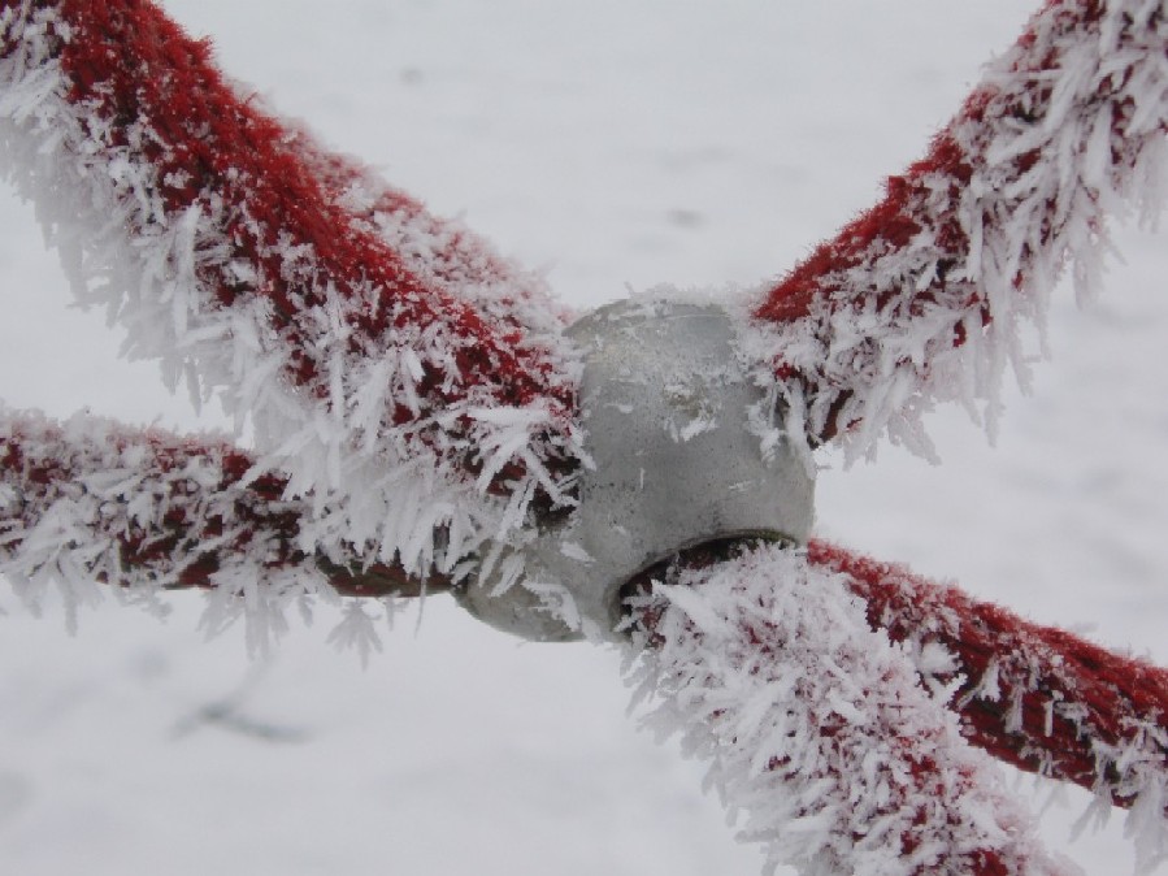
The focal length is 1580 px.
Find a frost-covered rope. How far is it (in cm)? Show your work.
Pixel: (821, 725)
Edges: (654, 589), (1063, 874)
Apparent size = √((1063 − 654)² + (874 − 589)²) = 499 px
Actual size ≈ 7.0 cm
Depth = focal length × actual size / apparent size = 1580 × 7.0 / 499 = 22.2 cm
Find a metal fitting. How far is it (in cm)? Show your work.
Pixel: (656, 467)
Edges: (542, 638), (732, 324)
Apparent size = √((732 − 542)² + (638 − 324)²) = 367 px
Actual size ≈ 5.7 cm
Depth = focal length × actual size / apparent size = 1580 × 5.7 / 367 = 24.5 cm
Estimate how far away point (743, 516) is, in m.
0.243
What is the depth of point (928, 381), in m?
0.232
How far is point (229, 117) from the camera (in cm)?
23.5
